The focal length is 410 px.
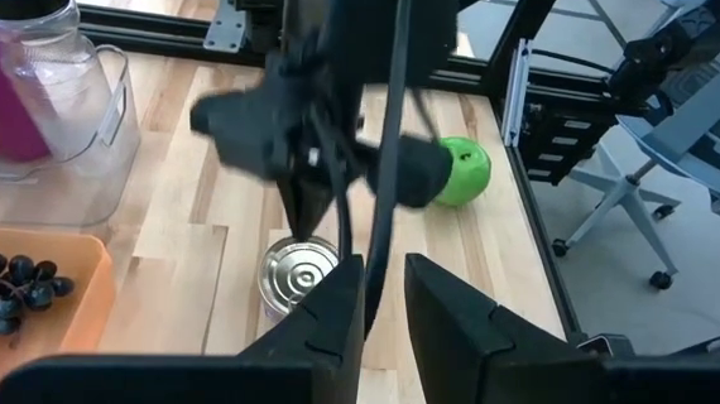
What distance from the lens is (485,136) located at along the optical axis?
0.61 meters

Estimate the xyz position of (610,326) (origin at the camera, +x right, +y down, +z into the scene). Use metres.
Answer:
(0.879, 0.437, 1.452)

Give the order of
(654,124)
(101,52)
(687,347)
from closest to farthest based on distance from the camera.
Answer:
1. (101,52)
2. (654,124)
3. (687,347)

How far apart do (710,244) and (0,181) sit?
2.35 m

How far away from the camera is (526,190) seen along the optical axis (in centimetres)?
55.3

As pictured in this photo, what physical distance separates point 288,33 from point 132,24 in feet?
1.57

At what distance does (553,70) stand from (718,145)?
2.675 feet

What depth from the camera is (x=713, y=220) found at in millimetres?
1879

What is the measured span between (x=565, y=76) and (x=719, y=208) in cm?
89.7

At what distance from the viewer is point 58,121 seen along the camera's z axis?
367 mm

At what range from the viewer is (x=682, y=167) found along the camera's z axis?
4.005 ft

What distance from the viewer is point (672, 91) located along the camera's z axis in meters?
1.23

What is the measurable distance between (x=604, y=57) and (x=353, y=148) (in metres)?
2.98

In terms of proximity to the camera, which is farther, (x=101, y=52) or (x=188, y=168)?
(x=101, y=52)

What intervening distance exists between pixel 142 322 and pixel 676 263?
78.75 inches

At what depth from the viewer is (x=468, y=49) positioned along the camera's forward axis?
722mm

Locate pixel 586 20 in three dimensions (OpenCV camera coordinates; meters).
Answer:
(1.612, -1.291, 2.913)

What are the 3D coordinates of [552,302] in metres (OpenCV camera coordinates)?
(0.214, 0.112, 0.459)

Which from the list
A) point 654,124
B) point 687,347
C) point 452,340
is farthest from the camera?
point 687,347

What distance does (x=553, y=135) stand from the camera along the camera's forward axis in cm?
73.1

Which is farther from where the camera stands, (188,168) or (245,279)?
(188,168)

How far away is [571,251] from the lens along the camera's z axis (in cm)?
162.3

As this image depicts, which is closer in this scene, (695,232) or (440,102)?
(440,102)
